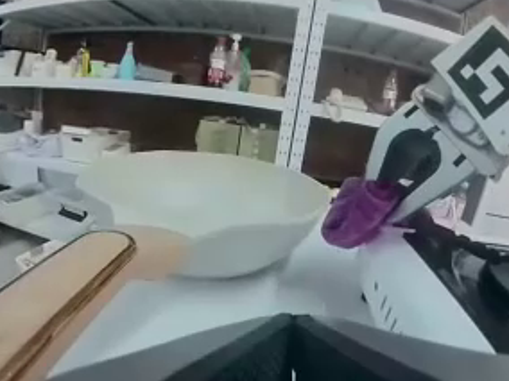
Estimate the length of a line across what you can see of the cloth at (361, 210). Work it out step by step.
True span ≈ 6.8 cm
Endpoints: (343, 248), (376, 181)
Span in the image = √((376 - 343)² + (248 - 181)²) = 75 px
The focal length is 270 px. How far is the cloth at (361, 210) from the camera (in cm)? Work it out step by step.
Depth = focal length × true span / span in the image = 270 × 6.8 / 75 = 24.5 cm
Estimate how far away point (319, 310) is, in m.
0.25
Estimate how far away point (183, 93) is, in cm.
107.0
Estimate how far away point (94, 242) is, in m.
0.11
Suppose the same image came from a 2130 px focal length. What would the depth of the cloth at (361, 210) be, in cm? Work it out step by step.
Depth = focal length × true span / span in the image = 2130 × 6.8 / 75 = 193.1 cm
